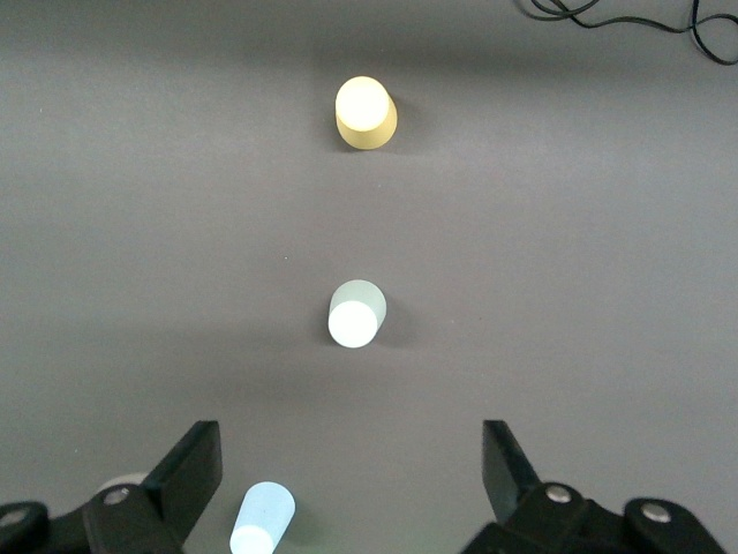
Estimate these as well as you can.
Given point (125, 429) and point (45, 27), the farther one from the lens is point (125, 429).
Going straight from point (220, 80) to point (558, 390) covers sixty centimetres.
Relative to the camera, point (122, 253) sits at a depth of sixty centimetres.
